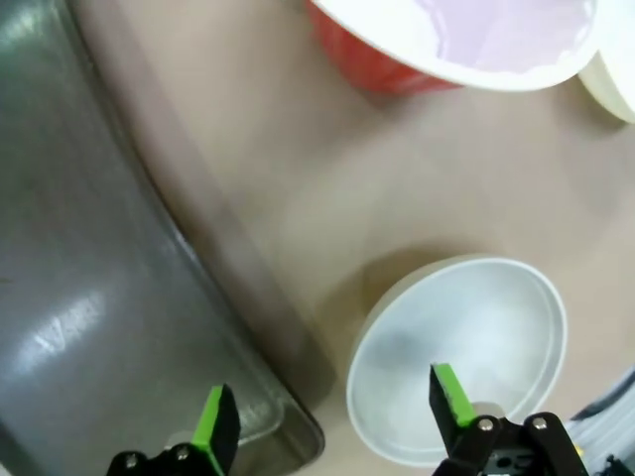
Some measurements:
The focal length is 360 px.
When pixel 275,242 and pixel 552,33 are compared by distance to the camera, the closer is pixel 552,33.
In this image, the depth of pixel 379,17 is roughly 0.153 m.
The distance from the camera to pixel 57,359 is 0.181 m.
